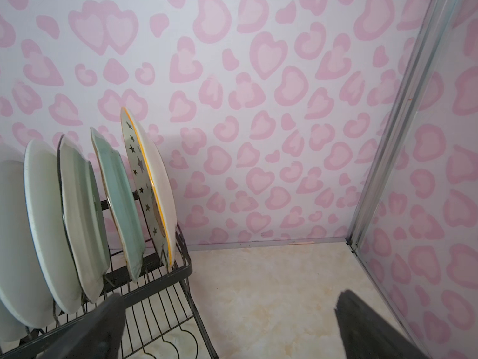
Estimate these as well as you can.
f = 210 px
the basket at (157, 281) L-R distance from jaws: 8.3 centimetres left
remaining stroke from the gripper tips to the basket at (157, 281): 11.6 centimetres
tool tip to the starred yellow-rimmed plate at (157, 176): 15.0 centimetres
